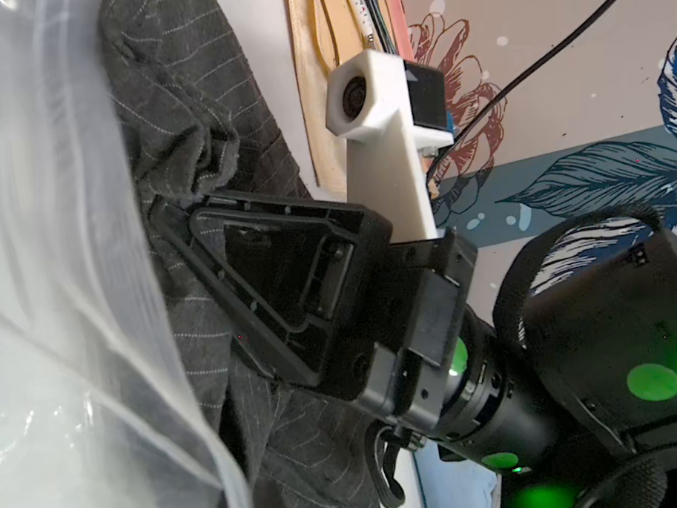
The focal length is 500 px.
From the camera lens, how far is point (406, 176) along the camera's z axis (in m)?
0.211

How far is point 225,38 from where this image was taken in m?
0.240

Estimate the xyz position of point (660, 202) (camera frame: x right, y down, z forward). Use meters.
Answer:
(0.321, -0.052, 0.583)

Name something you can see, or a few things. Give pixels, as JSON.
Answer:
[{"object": "zip strip", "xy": [75, 156]}]

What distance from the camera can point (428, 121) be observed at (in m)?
0.219

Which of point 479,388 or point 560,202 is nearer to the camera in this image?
point 479,388

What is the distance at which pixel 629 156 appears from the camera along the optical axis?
0.584 meters

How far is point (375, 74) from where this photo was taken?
0.208 m

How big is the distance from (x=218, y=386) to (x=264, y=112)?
0.147m

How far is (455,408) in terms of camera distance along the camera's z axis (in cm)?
20.7

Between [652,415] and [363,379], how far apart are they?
102mm

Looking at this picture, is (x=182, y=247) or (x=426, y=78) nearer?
(x=182, y=247)

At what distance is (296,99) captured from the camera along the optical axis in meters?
0.371

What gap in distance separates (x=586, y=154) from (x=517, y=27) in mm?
151

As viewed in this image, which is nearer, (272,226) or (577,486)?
(272,226)

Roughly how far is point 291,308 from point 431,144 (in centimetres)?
9.6

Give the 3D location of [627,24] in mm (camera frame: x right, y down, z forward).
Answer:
(285, -220, 558)

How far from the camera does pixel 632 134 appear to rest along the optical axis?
57.9 cm
